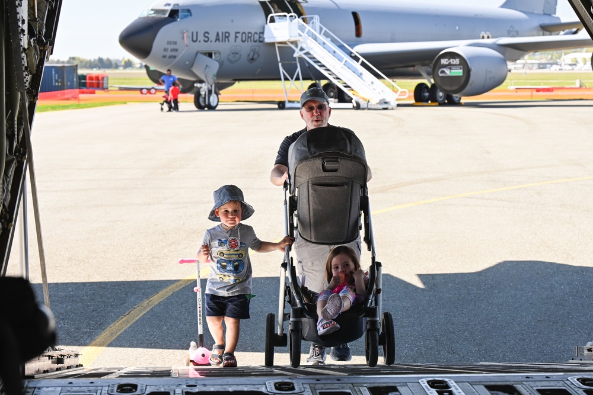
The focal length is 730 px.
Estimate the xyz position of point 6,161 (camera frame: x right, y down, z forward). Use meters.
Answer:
(-1.55, -0.19, 3.87)

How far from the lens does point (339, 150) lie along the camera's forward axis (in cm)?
447

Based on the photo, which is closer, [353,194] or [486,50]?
[353,194]

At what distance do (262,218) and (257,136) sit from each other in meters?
11.1

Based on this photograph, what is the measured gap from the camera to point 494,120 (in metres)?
26.4

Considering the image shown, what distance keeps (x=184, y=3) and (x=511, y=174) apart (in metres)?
20.2

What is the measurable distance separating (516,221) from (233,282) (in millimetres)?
6237

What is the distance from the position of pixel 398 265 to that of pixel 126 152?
37.4 ft

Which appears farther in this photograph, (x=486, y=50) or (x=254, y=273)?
(x=486, y=50)

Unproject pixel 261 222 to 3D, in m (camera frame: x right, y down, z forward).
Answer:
(-0.48, 0.34, 9.80)

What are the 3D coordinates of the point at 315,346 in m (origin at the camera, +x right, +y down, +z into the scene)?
(0.12, 0.99, 4.80)

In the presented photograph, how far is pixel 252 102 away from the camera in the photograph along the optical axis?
44.0 meters

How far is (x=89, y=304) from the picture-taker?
20.9 ft

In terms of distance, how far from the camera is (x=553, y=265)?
7680mm

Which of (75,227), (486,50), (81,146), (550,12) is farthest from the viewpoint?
(550,12)

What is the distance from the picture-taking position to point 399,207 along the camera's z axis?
35.6 feet

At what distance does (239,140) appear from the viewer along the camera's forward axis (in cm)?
2000

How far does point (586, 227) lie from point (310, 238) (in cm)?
605

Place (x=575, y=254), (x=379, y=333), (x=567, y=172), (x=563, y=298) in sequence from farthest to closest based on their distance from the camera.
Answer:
(x=567, y=172) > (x=575, y=254) > (x=563, y=298) > (x=379, y=333)

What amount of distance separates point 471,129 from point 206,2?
13722 millimetres

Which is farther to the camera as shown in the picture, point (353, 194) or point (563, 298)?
point (563, 298)

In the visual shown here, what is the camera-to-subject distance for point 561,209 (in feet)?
34.8

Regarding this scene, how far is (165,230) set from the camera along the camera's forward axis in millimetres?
9336
